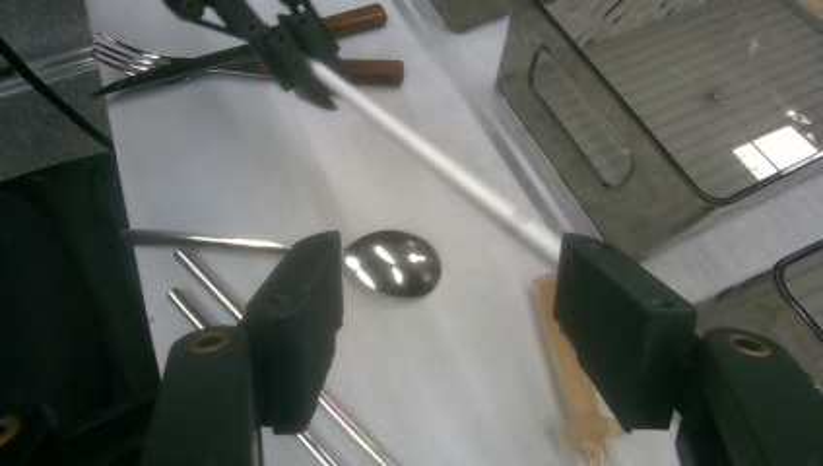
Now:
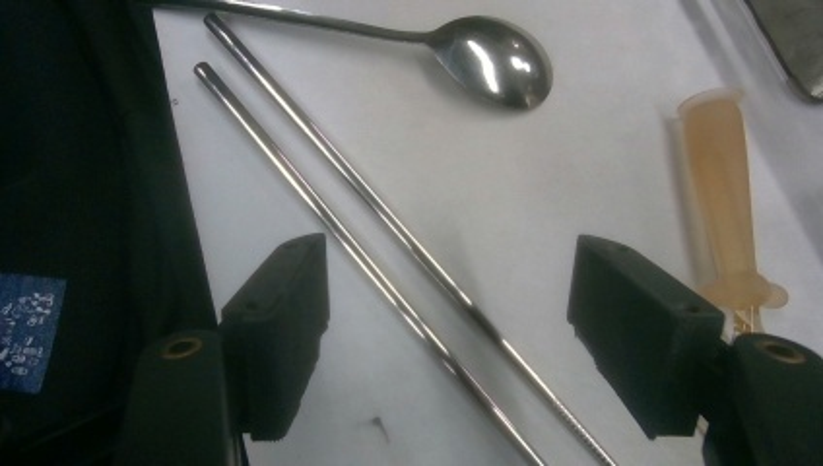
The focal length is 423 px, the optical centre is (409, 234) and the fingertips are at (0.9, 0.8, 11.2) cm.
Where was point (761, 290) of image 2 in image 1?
[602, 425]
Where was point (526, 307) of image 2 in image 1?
[437, 460]
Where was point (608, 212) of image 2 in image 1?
[491, 369]
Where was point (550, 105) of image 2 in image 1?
[441, 289]
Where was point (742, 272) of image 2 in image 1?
[588, 413]
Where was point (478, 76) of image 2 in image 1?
[385, 273]
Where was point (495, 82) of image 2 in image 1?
[398, 274]
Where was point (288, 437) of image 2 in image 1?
out of view
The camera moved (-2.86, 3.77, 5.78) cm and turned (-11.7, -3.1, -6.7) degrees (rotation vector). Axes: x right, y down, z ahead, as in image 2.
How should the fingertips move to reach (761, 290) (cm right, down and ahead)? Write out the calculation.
Same point in image 1: (602, 425)
Lens distortion: small
With the camera's turn undone = (602, 425) rotated by (11.7, 3.1, 6.7) degrees = (597, 353)
Parallax in x = 597 - 761 = -164 px
Pixels from centre = 597 - 409 = 188 px
Depth = (focal length * move right - pixels from centre * move ahead) / parallax = (423 * (-2.86) - 188 * 5.78) / (-164) = (-1209.78 - 1086.64) / (-164) = -2296.42 / (-164) = 14.0 cm
Right of the camera ~ 11.8 cm
Down from the camera ~ 1.9 cm
Offset = (right, down, depth) - fingertips = (11.8, 1.9, 14.0) - (0.9, 0.8, 11.2) = (10.9, 1.1, 2.8) cm
Between the fingers? no
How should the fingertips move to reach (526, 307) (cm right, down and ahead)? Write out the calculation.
Same point in image 1: (437, 460)
Lens distortion: small
With the camera's turn undone = (437, 460) rotated by (11.7, 3.1, 6.7) degrees = (437, 362)
Parallax in x = 437 - 526 = -89 px
Pixels from centre = 437 - 409 = 28 px
Depth = (focal length * move right - pixels from centre * move ahead) / parallax = (423 * (-2.86) - 28 * 5.78) / (-89) = (-1209.78 - 161.84) / (-89) = -1371.62 / (-89) = 15.4 cm
Right of the camera = (x - centre x) * depth / focal length = (526 - 409) * 15.4 / 423 = 4.3 cm
Down from the camera = (y - centre y) * depth / focal length = (307 - 234) * 15.4 / 423 = 2.7 cm
Offset = (right, down, depth) - fingertips = (4.3, 2.7, 15.4) - (0.9, 0.8, 11.2) = (3.4, 1.9, 4.2) cm
Between the fingers? no
